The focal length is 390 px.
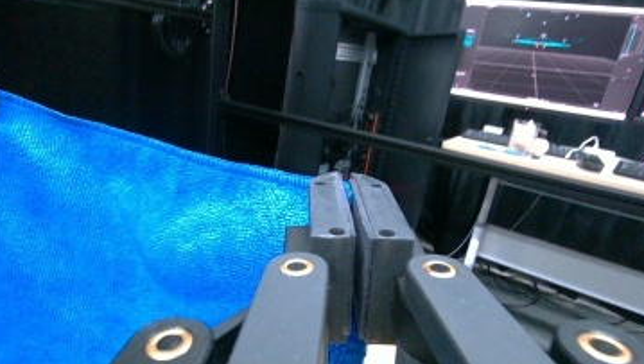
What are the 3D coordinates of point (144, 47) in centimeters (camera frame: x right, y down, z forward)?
(-60.2, -45.5, 131.5)

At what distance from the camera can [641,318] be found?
1.69 metres

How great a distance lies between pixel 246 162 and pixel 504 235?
111.2 cm

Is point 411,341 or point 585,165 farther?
point 585,165

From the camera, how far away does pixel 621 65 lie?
131.4 cm

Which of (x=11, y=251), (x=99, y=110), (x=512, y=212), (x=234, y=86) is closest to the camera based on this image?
(x=11, y=251)

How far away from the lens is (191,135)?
155.8 centimetres

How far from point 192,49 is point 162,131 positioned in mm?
328

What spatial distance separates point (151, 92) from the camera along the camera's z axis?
138.1 centimetres

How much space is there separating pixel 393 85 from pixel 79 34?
1402 mm

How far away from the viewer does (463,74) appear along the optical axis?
151.0 centimetres

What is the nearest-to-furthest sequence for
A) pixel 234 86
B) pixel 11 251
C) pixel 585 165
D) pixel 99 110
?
pixel 11 251 < pixel 585 165 < pixel 99 110 < pixel 234 86

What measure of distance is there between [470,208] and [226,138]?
122.9 centimetres

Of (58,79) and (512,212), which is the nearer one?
(58,79)

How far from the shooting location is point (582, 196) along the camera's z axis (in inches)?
36.85

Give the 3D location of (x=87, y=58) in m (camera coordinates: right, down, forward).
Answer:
(-0.725, -0.382, 1.190)

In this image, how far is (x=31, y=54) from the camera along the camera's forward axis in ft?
3.52

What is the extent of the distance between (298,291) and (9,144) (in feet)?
0.74

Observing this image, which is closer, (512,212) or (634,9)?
(634,9)

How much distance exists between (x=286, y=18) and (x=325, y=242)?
5.031 ft

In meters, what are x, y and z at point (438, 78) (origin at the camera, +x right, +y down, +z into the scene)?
(0.456, -0.407, 1.548)

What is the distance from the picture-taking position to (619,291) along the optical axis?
1.39m

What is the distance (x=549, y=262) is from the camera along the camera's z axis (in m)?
1.50
